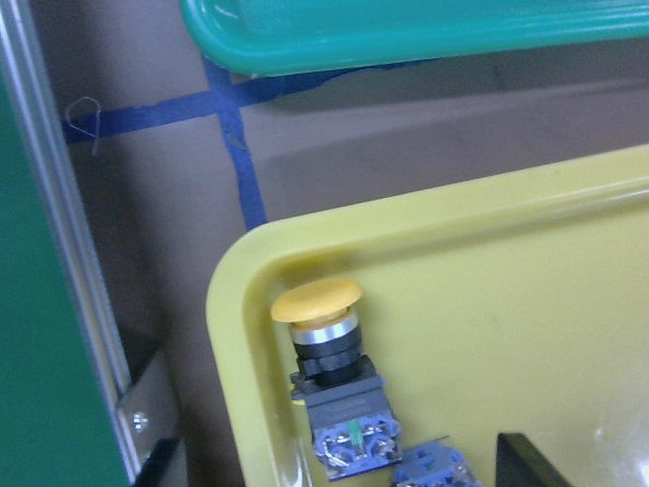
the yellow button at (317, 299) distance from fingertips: 6 cm
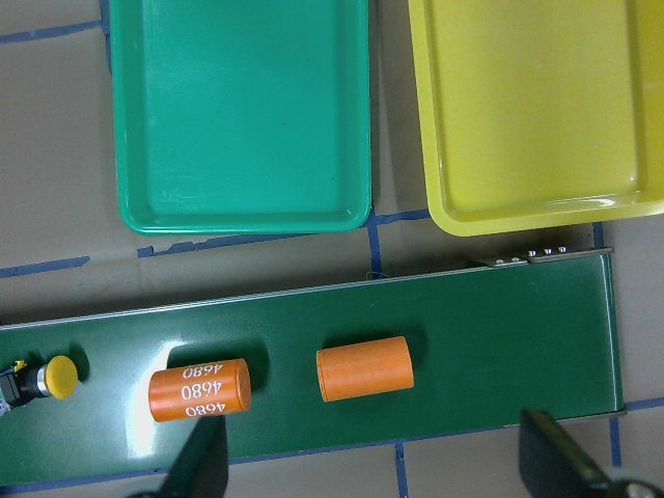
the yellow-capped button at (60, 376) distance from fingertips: 38 cm
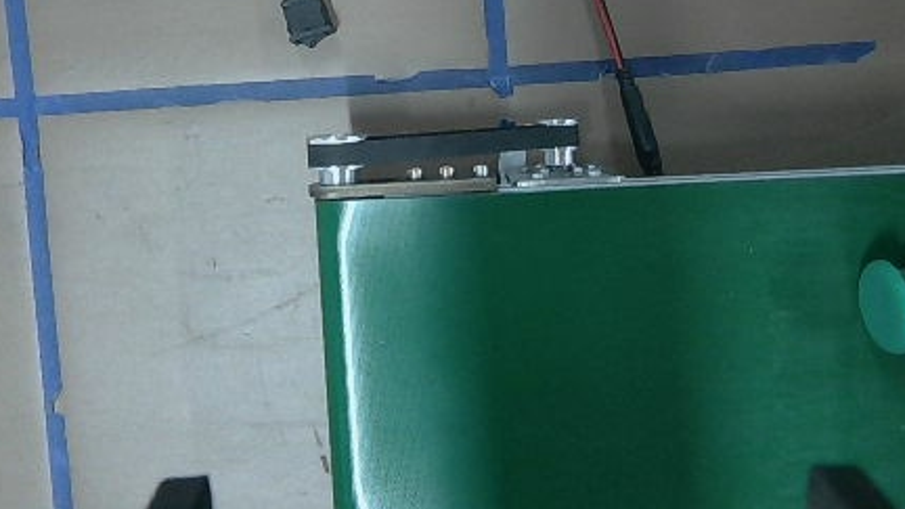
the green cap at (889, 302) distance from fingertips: 30 cm
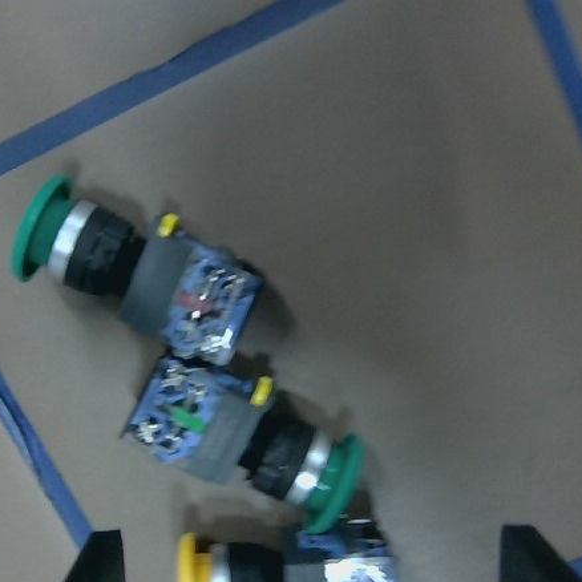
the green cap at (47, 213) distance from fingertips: 13 cm
